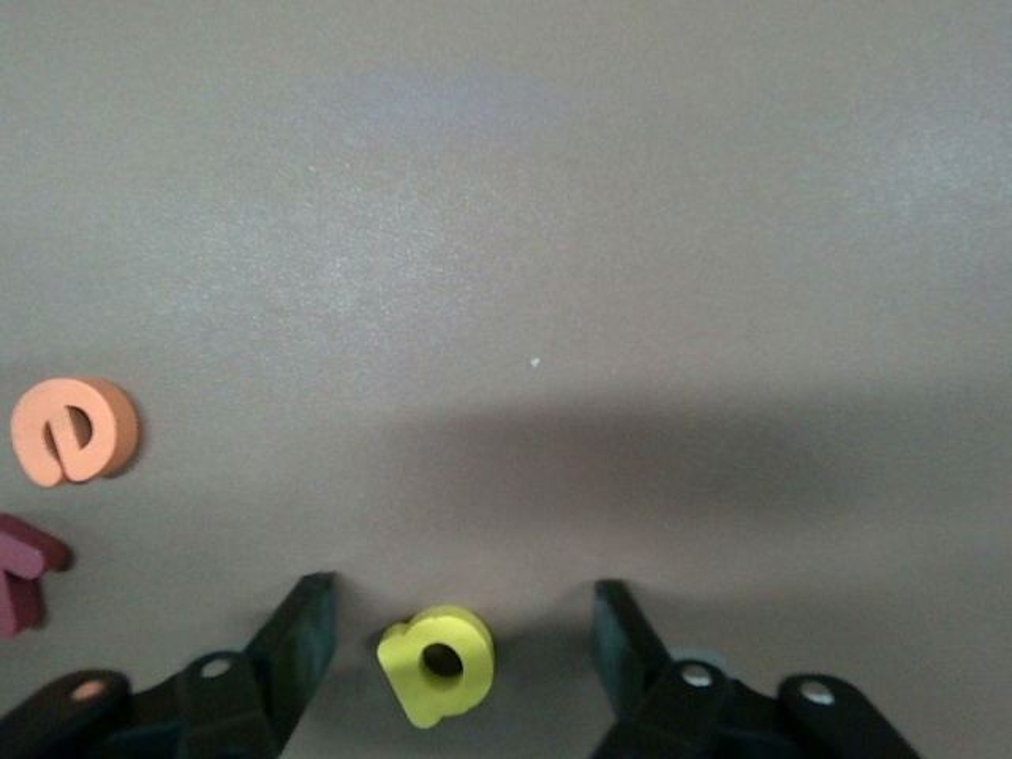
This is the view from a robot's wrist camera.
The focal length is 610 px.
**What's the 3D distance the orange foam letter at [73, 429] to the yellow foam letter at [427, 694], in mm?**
105 millimetres

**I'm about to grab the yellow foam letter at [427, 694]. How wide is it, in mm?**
26 millimetres

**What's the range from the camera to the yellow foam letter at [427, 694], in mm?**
144 millimetres

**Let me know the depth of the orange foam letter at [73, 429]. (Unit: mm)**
143 millimetres

